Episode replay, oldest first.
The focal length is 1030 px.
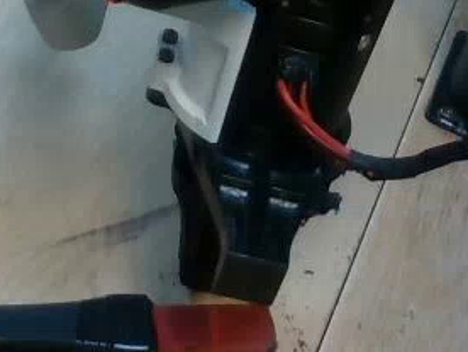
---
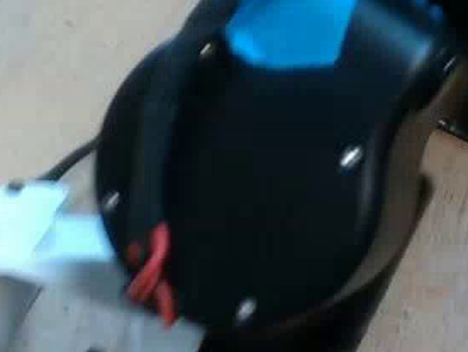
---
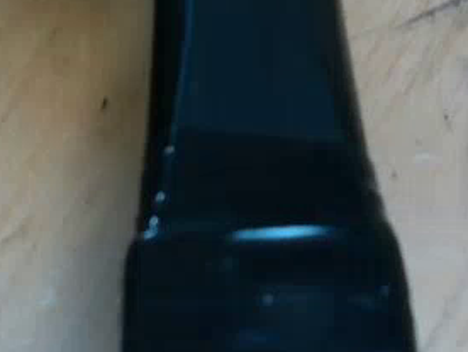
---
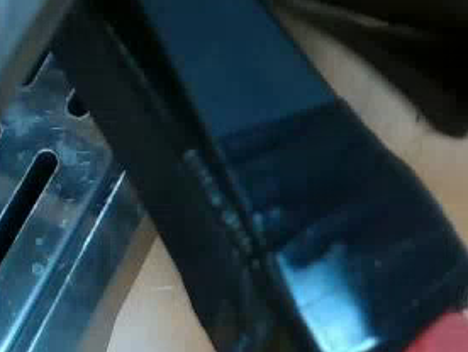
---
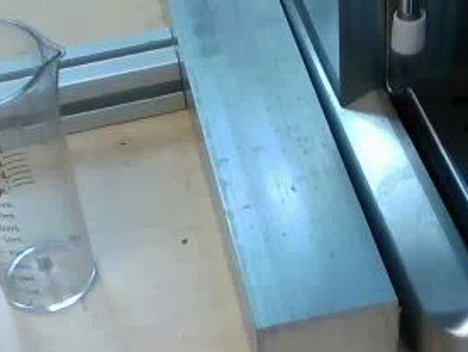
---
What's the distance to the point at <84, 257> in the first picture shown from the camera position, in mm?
416
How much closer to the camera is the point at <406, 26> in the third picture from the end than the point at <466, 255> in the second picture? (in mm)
199
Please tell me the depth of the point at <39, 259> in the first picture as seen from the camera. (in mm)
411
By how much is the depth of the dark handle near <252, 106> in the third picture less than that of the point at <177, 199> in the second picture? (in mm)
100
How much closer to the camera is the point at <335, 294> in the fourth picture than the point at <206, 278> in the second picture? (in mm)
100
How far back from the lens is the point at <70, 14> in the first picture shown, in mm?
350
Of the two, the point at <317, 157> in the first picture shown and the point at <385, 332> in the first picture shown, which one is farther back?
point at <385, 332> in the first picture shown
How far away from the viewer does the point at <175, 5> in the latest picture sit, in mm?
497
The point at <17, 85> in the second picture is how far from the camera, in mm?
472
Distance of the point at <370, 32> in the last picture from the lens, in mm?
412
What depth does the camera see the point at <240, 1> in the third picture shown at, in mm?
115
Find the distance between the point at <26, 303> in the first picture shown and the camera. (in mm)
396
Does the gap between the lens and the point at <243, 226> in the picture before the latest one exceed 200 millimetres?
no
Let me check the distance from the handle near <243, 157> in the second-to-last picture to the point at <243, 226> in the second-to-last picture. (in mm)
8
